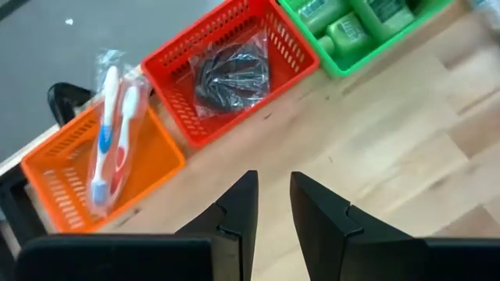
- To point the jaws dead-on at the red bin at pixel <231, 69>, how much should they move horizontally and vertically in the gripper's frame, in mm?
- 34 mm left / 35 mm up.
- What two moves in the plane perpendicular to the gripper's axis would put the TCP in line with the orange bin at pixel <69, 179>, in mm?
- 227 mm left / 89 mm down.
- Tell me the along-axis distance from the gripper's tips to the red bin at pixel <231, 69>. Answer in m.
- Around 0.206 m.
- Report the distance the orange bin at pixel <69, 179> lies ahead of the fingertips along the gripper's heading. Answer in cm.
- Around 16.8 cm.
